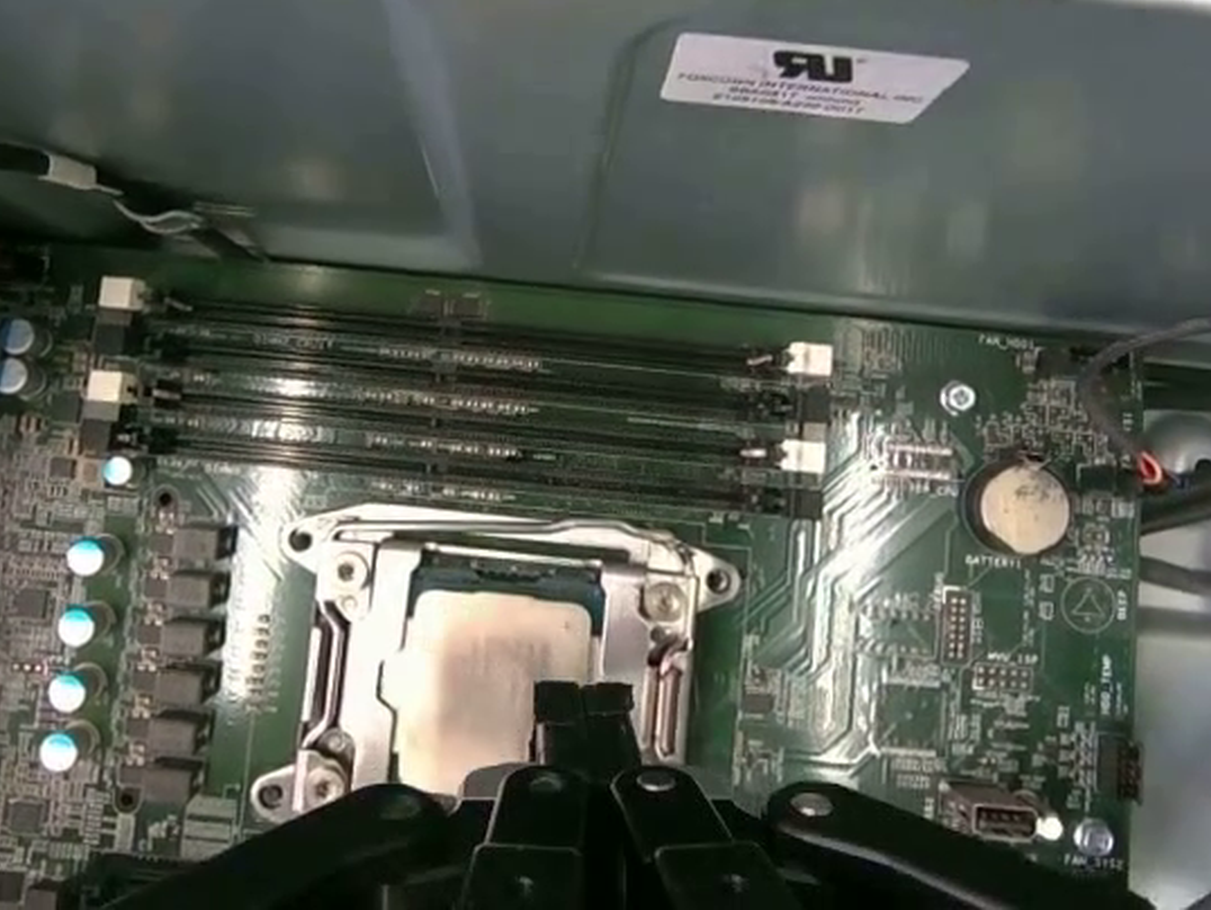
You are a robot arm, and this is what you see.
From the lens, the coin battery near (1016, 501) is about 7.8 inches away.
To fit around the coin battery near (1016, 501), the fingers should spread 0.9 inches.
The range from the camera to the cpu cover near (487, 546) is 7.8 inches.
